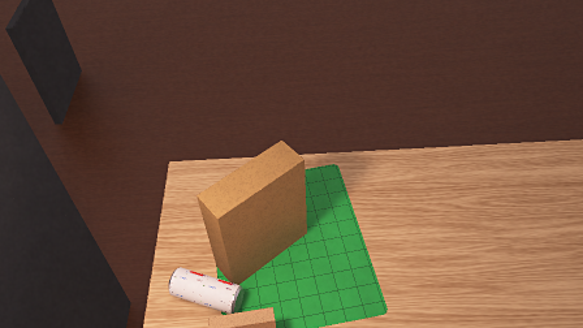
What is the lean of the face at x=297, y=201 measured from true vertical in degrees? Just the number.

0

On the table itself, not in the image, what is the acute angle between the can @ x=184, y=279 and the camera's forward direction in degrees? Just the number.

70

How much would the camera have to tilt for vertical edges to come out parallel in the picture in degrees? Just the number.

50

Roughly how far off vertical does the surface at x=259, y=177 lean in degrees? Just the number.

90

